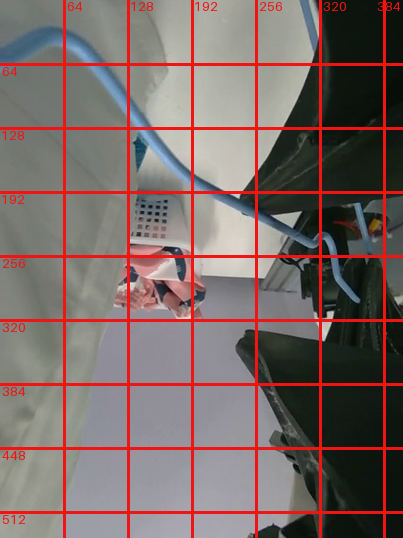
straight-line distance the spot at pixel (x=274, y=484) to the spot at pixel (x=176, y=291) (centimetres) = 44
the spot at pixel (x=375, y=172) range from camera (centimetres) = 9
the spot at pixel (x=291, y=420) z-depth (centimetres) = 9
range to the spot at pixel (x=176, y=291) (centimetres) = 56
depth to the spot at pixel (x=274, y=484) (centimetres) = 69
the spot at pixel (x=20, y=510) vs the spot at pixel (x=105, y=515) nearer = spot at pixel (x=20, y=510)
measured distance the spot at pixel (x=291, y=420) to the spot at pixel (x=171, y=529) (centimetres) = 71
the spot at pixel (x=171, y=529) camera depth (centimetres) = 64
